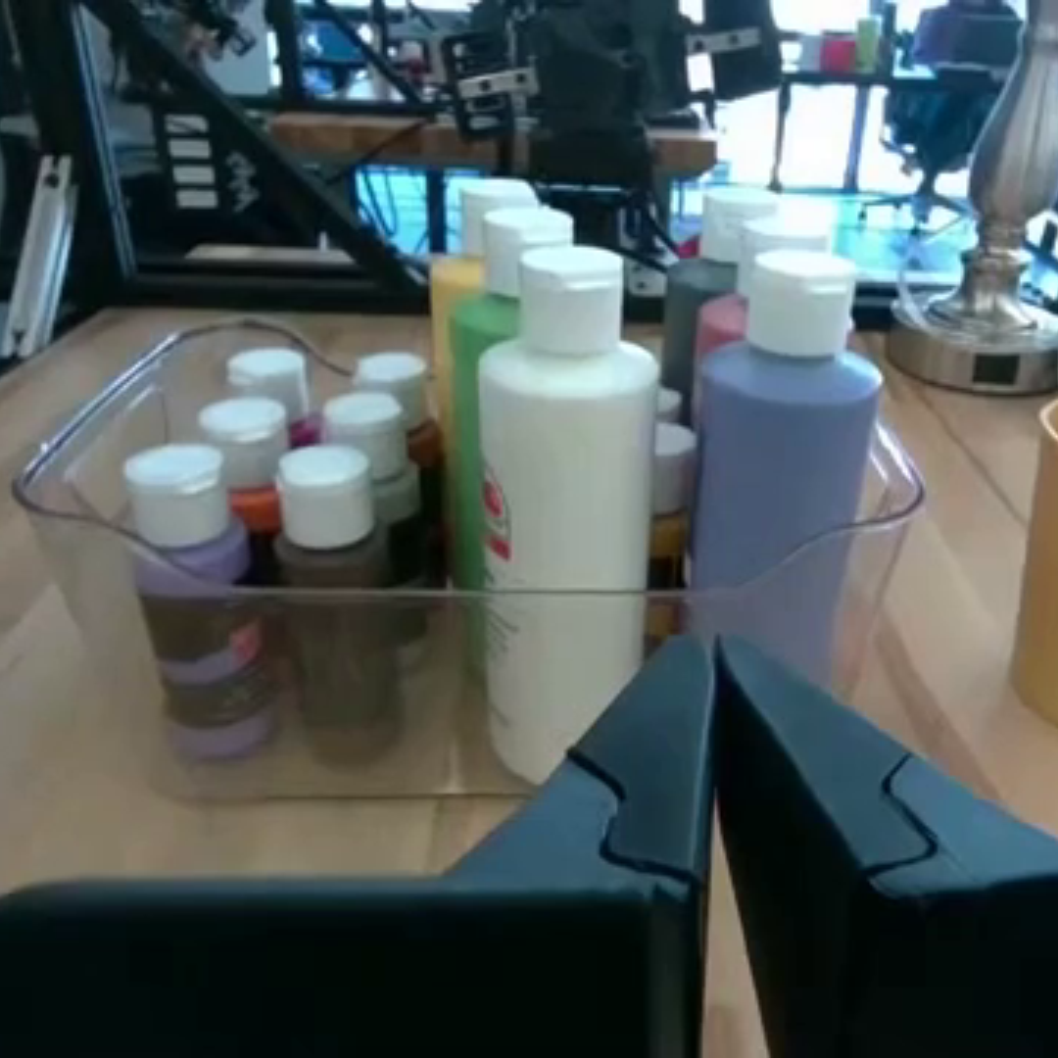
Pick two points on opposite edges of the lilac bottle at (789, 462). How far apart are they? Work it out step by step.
Real size: about 4.4 cm
Opposite edges: (700, 446), (862, 475)
Size in the image = sqrt((862 - 700)^2 + (475 - 446)^2) = 165 px
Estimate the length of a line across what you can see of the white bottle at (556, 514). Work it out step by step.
Real size: about 4.5 cm
Opposite edges: (486, 514), (650, 514)
Size in the image = 650 - 486 = 164 px
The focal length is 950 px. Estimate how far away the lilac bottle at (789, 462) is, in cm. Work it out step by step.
Distance = focal length * real size / size in the image = 950 * 4.4 / 165 = 25.3 cm
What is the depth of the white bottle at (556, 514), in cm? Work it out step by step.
Distance = focal length * real size / size in the image = 950 * 4.5 / 164 = 26.1 cm
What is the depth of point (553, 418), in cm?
23.8
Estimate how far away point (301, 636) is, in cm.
25.8
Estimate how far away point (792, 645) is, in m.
0.273
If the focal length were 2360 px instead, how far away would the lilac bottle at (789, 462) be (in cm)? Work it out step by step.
Distance = focal length * real size / size in the image = 2360 * 4.4 / 165 = 62.9 cm
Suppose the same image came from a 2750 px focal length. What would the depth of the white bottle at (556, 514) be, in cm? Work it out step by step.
Distance = focal length * real size / size in the image = 2750 * 4.5 / 164 = 75.5 cm
